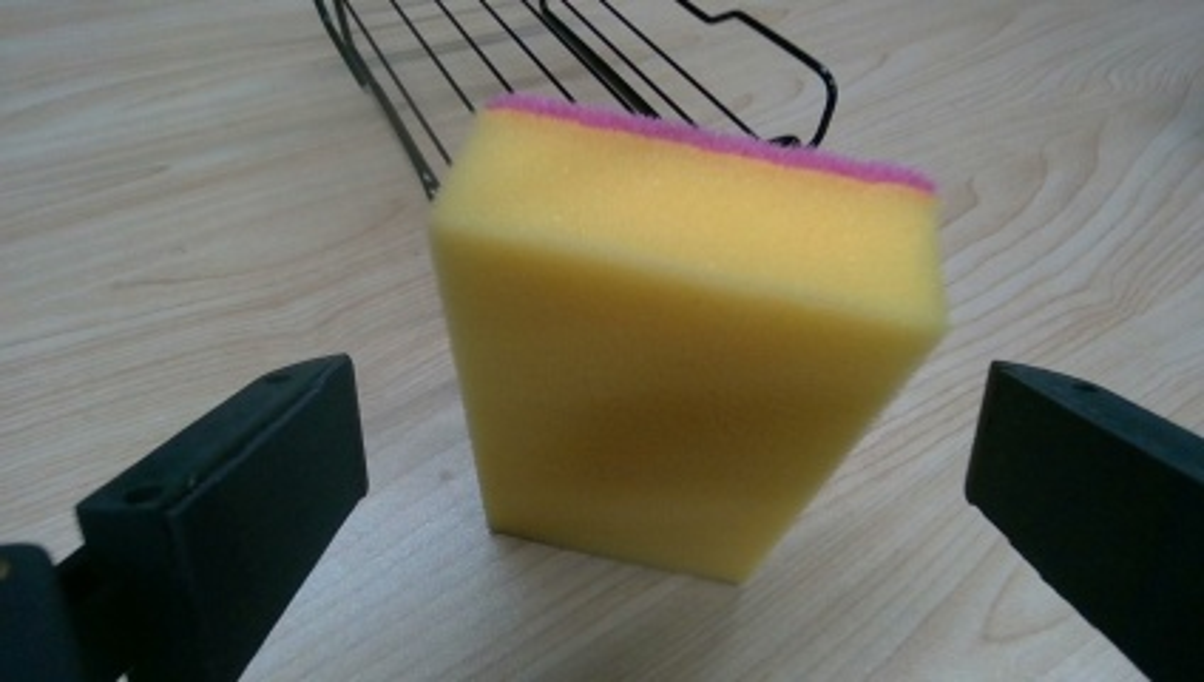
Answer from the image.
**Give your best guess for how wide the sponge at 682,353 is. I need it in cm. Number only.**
6.7

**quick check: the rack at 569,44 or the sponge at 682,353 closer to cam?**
sponge

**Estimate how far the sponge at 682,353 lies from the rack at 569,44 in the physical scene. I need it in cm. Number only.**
27.0

